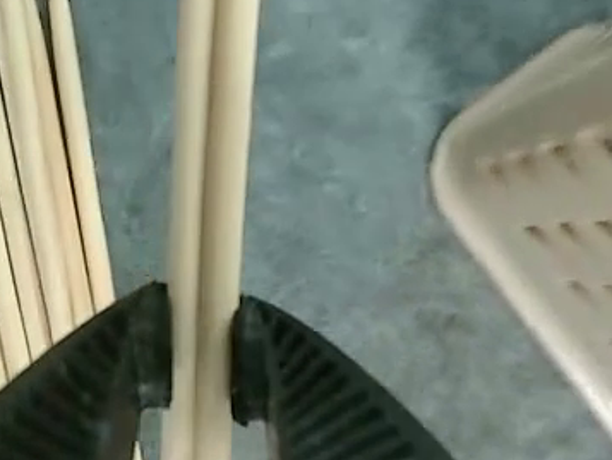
<question>How far into the scene is point 256,239, counting from the camera?
1) 117 mm
2) 69 mm
3) 199 mm</question>
<answer>3)</answer>
<question>What's the distance to point 450,14 from the camera position?
1) 210 mm
2) 381 mm</question>
<answer>1)</answer>
<question>How far back from the lens is point 211,302?
1) 124 mm
2) 248 mm</question>
<answer>1)</answer>
